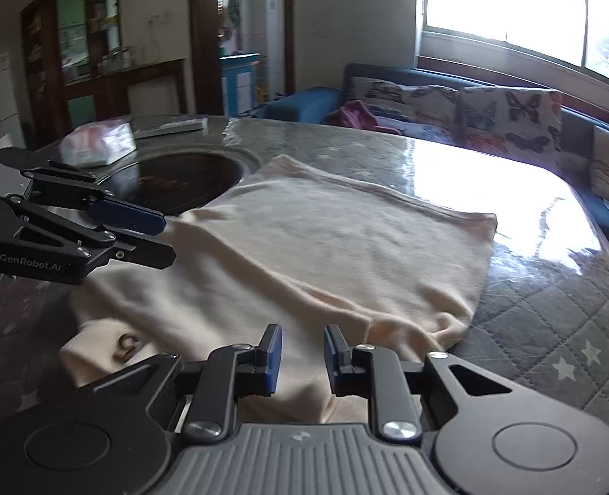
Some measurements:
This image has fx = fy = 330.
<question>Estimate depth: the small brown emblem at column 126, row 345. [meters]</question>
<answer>0.18</answer>
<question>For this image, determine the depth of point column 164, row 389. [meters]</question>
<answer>0.07</answer>
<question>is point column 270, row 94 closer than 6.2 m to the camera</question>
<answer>Yes</answer>
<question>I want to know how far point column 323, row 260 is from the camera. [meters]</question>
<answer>0.27</answer>
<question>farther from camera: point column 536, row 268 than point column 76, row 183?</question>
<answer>Yes</answer>
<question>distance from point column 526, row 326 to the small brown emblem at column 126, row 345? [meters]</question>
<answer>0.28</answer>
